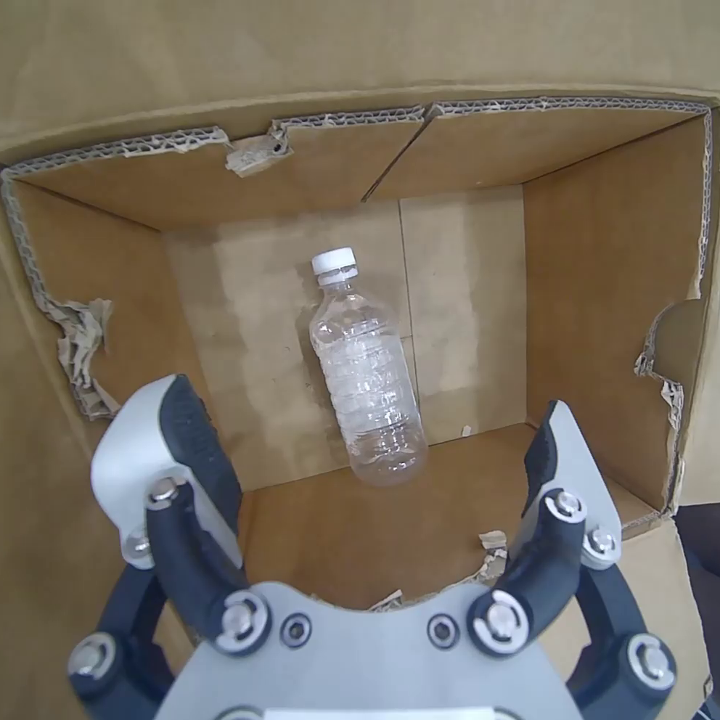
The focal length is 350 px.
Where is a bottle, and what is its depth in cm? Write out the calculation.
Location: (364, 361)
Edges: (327, 251), (400, 481)
Size in pixels = √((400 - 327)² + (481 - 251)²) = 241 px
Actual size ≈ 18.5 cm
Depth = focal length × actual size / size in pixels = 350 × 18.5 / 241 = 26.9 cm
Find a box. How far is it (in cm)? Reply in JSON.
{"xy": [595, 289], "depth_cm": 24.3}
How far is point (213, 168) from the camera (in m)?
0.142
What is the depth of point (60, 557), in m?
0.110
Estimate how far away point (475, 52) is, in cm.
11.0
